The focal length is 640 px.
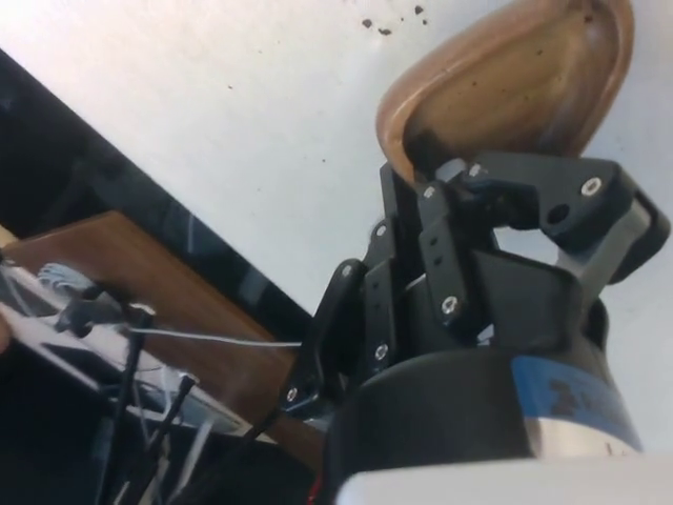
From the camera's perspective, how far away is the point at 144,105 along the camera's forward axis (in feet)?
1.46

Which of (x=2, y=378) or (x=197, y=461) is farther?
(x=2, y=378)

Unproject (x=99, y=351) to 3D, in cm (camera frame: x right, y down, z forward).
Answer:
(-44.9, 16.5, 120.9)

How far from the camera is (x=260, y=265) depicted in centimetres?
58.2

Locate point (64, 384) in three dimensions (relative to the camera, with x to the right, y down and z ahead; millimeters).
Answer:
(-685, 302, 1614)

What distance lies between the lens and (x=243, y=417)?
3.804ft

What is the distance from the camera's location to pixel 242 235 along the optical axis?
1.792ft

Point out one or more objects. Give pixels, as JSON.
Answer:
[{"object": "cup", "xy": [515, 85]}]

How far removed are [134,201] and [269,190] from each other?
25.3cm

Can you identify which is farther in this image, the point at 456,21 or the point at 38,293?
the point at 38,293

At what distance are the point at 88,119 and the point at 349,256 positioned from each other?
223 millimetres

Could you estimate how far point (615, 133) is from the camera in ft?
1.01

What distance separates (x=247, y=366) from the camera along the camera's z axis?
0.92 m

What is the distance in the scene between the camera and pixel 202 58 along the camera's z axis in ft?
1.26

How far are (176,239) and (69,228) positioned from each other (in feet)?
0.52

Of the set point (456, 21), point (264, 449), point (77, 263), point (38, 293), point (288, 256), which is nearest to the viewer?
point (456, 21)

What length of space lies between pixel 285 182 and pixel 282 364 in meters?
0.46

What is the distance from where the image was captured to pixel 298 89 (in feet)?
1.22
